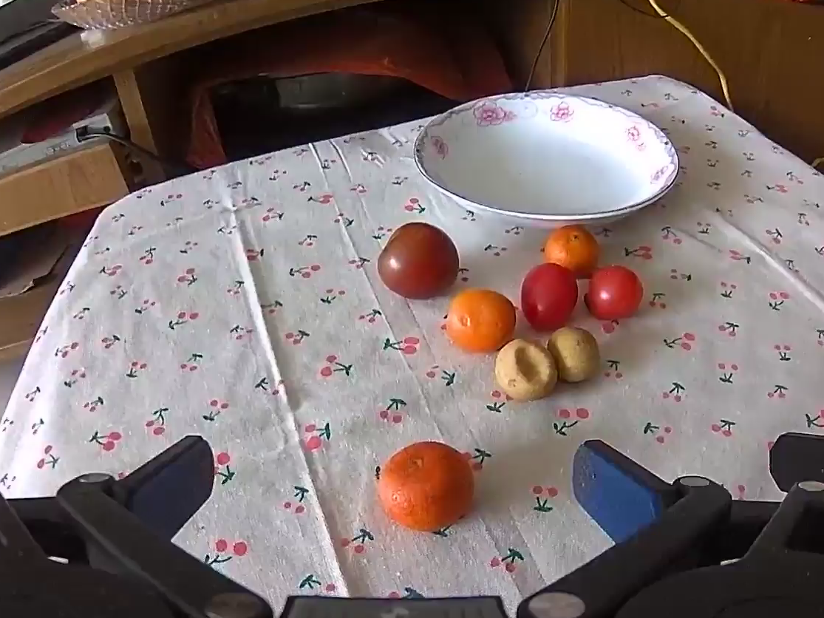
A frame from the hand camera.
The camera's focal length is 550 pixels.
**Question:** If a point cloud filter discards everything nearer than a cutoff distance, which of the dark tomato at 417,261 or the lone mandarin at 426,486 could survive while the other is cut?
[A] the dark tomato
[B] the lone mandarin
**Answer:** [A]

**Question:** Would you be wrong to say the white bowl at 544,161 is in neither the centre nor the left of the picture?
[A] no
[B] yes
**Answer:** [A]

**Question:** Suppose a depth-based mist overlay is applied to the picture. Which of the lone mandarin at 426,486 or the dark tomato at 417,261 would be hidden more by the mist?
[A] the dark tomato
[B] the lone mandarin
**Answer:** [A]

